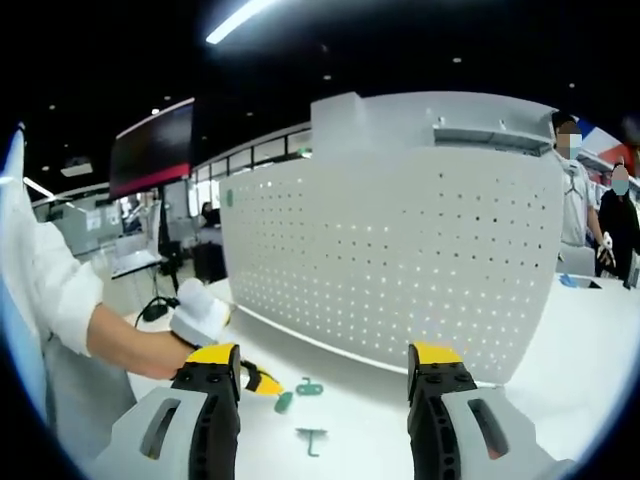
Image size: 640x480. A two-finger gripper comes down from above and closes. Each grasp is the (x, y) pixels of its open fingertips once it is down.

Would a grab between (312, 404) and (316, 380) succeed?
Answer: Yes

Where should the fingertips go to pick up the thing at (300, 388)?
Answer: [[306, 402], [312, 381]]

